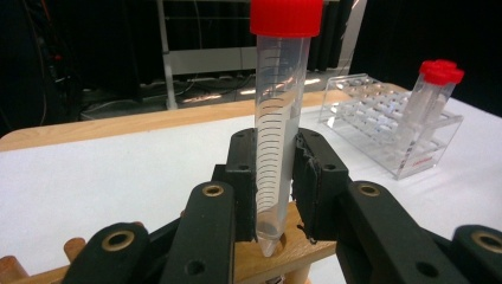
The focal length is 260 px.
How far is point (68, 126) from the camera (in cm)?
40.5
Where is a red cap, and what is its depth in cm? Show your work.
Location: (283, 18)
Edge pixels: (251, 18), (320, 18)
Apparent size = 320 - 251 = 69 px
True size ≈ 1.8 cm
Depth = focal length * true size / apparent size = 260 * 1.8 / 69 = 6.8 cm
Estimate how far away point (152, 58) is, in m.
2.006
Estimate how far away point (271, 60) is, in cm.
7.2
